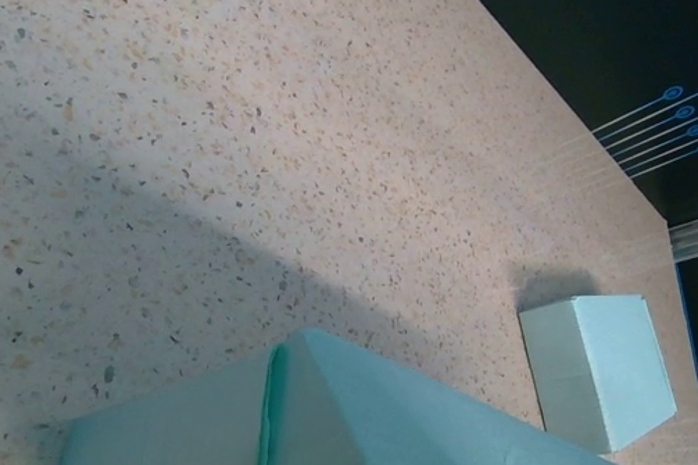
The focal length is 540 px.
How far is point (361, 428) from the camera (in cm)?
9.5
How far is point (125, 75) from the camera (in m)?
0.206
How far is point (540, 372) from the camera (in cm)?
36.8
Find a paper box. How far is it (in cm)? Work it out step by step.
Location: (591, 346)
Endpoints: (578, 298), (619, 449)
Size in the image = √((619 − 578)² + (449 − 298)²) = 156 px
True size ≈ 10.0 cm
Distance from the camera = focal length × true size ÷ size in the image = 540 × 10.0 ÷ 156 = 34.6 cm
